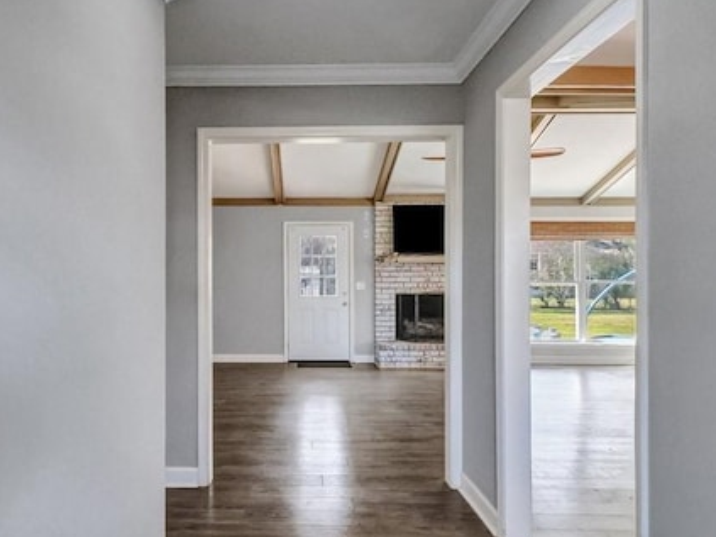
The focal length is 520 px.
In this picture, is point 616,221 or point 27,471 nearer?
point 27,471

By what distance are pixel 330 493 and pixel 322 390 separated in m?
2.68

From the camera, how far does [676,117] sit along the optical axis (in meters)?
1.45

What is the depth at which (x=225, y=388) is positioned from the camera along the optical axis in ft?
18.8

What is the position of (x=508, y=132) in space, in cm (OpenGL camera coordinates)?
(72, 66, -262)

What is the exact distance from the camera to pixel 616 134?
6026mm

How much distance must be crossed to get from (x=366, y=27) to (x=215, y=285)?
5.43 m

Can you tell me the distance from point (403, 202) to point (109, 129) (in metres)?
6.05

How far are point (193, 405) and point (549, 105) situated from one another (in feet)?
10.7

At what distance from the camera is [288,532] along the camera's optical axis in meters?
2.57

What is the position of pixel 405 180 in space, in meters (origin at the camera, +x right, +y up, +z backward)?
(0.60, 1.17, -6.98)

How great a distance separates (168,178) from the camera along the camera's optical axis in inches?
122

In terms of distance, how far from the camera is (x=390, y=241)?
7428 mm

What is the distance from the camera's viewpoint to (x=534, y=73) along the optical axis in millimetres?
2343

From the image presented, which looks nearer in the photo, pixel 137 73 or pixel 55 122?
pixel 55 122

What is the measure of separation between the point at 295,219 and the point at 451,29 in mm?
4995

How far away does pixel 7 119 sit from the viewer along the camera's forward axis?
0.97 m

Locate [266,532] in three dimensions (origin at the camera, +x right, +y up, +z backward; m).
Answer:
(-0.46, -1.30, -2.57)

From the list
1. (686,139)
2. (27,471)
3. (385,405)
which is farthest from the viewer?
(385,405)

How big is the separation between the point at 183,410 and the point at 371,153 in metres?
4.02

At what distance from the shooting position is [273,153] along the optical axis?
5.81m

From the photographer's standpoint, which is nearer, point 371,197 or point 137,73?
point 137,73

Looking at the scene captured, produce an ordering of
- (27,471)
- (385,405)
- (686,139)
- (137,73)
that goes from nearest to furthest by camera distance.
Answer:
1. (27,471)
2. (686,139)
3. (137,73)
4. (385,405)
